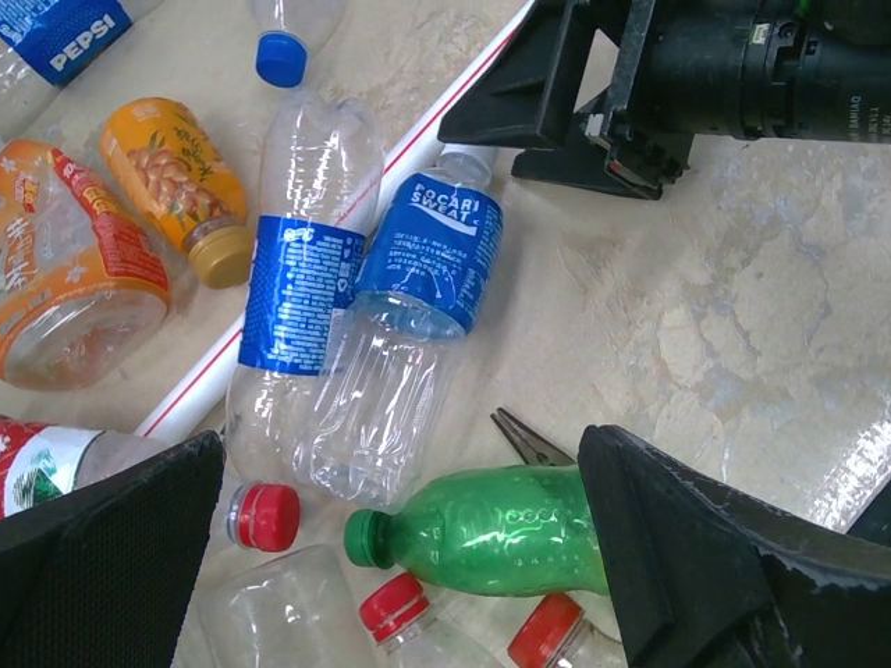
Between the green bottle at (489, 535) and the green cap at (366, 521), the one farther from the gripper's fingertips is the green cap.
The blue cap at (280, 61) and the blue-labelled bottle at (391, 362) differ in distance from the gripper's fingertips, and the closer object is the blue-labelled bottle.
